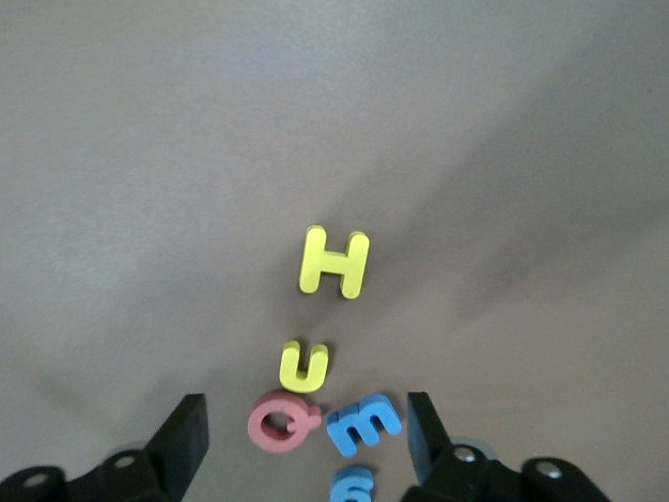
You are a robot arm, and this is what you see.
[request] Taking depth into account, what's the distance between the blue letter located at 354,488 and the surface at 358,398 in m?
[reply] 0.05 meters.
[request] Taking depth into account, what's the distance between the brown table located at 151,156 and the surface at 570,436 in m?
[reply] 0.27 meters.
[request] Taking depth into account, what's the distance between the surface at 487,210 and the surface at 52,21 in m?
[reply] 0.21 meters.
